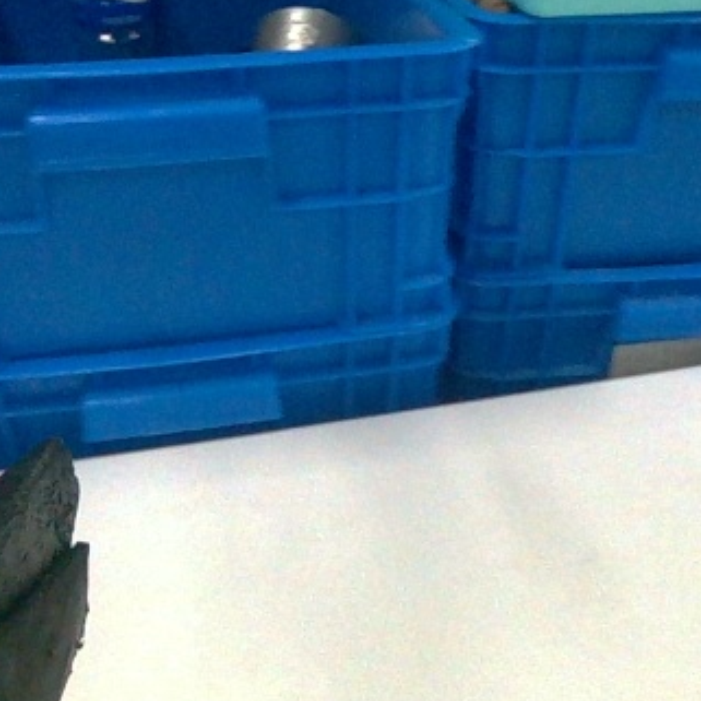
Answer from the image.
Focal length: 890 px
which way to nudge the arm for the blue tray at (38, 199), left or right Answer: left
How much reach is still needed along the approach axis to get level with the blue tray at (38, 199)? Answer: 293 mm
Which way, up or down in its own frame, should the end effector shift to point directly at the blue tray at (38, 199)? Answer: down
